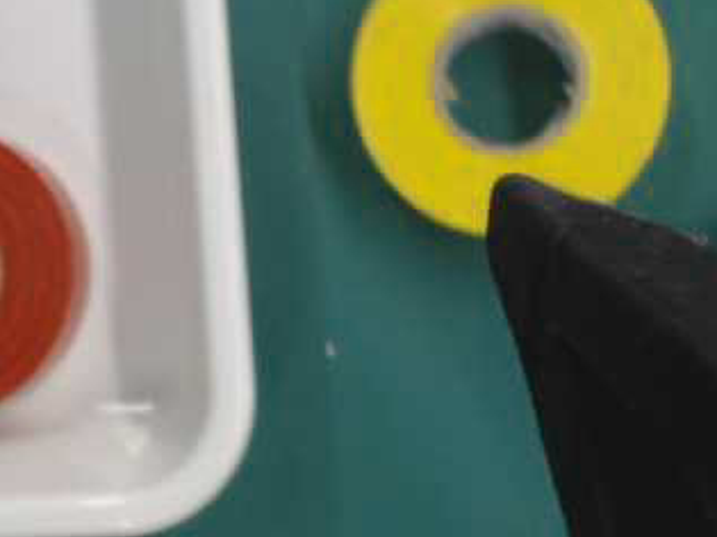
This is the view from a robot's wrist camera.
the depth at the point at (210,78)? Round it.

It's roughly 33 cm from the lens.

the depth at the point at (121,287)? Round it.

It's roughly 37 cm from the lens.

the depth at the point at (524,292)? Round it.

It's roughly 15 cm from the lens.

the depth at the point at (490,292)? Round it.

It's roughly 36 cm from the lens.

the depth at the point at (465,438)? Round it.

It's roughly 36 cm from the lens.

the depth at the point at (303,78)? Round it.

It's roughly 37 cm from the lens.

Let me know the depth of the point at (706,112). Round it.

About 36 cm.

